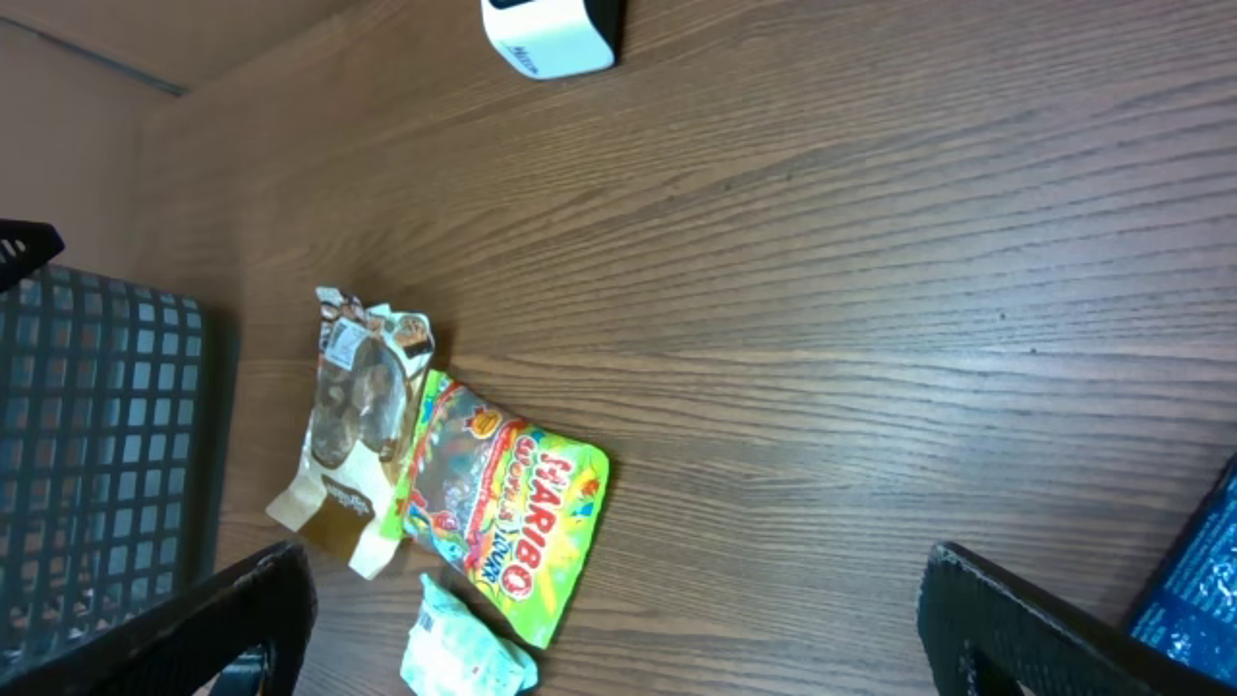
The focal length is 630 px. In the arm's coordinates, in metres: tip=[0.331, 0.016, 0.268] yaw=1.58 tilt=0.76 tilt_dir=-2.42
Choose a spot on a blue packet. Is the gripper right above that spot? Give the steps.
Blue packet: pixel (1183, 617)
Spot straight below the gripper: (890, 466)
Gap right in the image ≈ 0.107 m
Gap up in the image ≈ -0.051 m
Image right, in the arm's axes = (cos(yaw), sin(yaw)) = (cos(1.58), sin(1.58)) = (-0.009, 1.000)
Image up, in the arm's axes = (-sin(yaw), cos(yaw)) = (-1.000, -0.009)
Move = gap right × image right + gap up × image up = 0.107 × (-0.009, 1.000) + (-0.051) × (-1.000, -0.009) = (0.050, 0.107) m
Goal = tip + move = (0.331, 0.016) + (0.050, 0.107) = (0.381, 0.123) m
Distance to move = √(0.050² + 0.107²) = 0.118 m
Lined up (within 0.02 m)? 0.118 ≥ 0.02, so no
